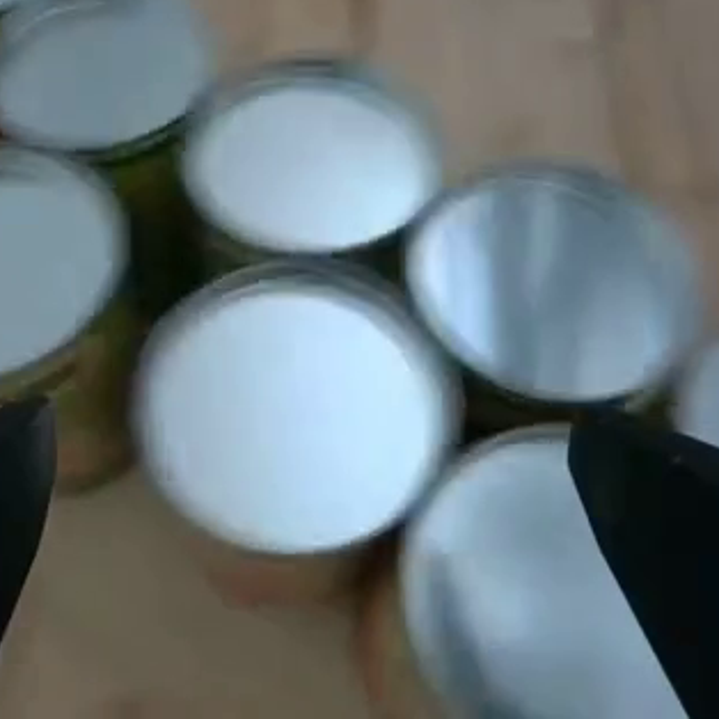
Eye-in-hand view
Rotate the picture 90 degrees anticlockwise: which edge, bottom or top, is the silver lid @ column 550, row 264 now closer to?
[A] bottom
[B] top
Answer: B
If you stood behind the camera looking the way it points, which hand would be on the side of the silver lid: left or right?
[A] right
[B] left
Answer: A
